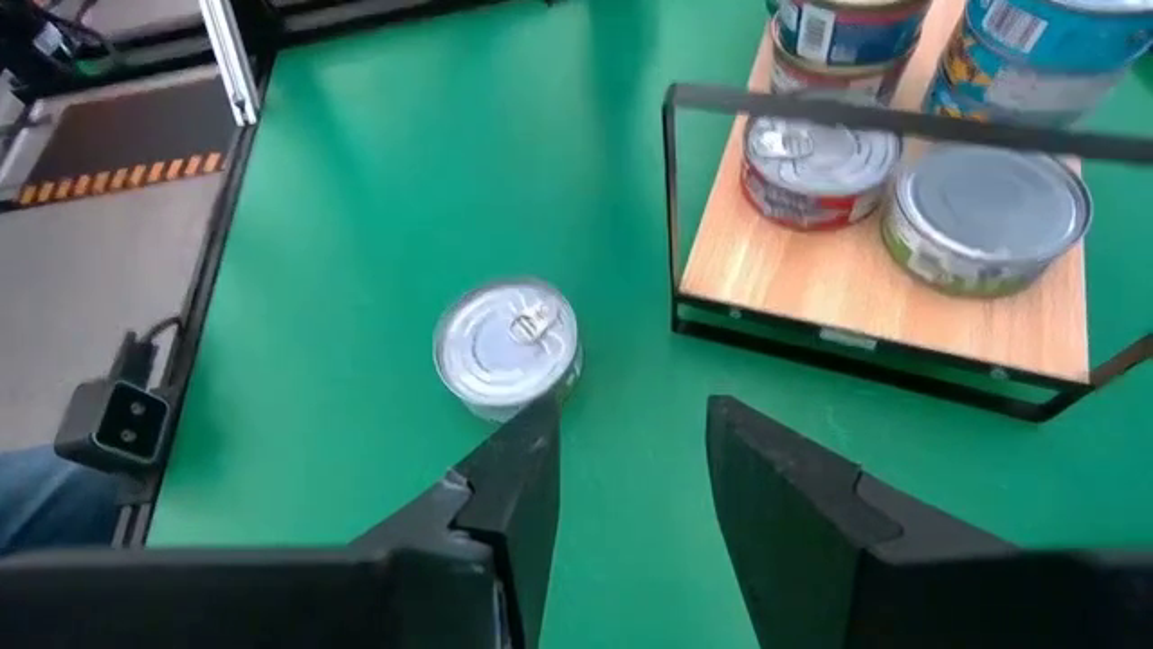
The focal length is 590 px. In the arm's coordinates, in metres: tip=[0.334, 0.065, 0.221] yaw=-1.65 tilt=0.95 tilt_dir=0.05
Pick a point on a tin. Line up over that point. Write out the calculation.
Tin: at (507, 348)
Spot straight below the gripper: (675, 599)
Gap right in the picture ≈ -0.085 m
Gap up in the picture ≈ 0.131 m
Picture right, in the arm's axes = (cos(yaw), sin(yaw)) = (cos(-1.65), sin(-1.65)) = (-0.079, -0.997)
Picture up, in the arm's axes = (-sin(yaw), cos(yaw)) = (0.997, -0.079)
Move = gap right × picture right + gap up × picture up = -0.085 × (-0.079, -0.997) + 0.131 × (0.997, -0.079) = (0.137, 0.074) m
Target = tip + move = (0.334, 0.065) + (0.137, 0.074) = (0.471, 0.139) m
Length of the move = √(0.137² + 0.074²) = 0.156 m
Already lined up (within 0.02 m)? 0.156 ≥ 0.02, so no
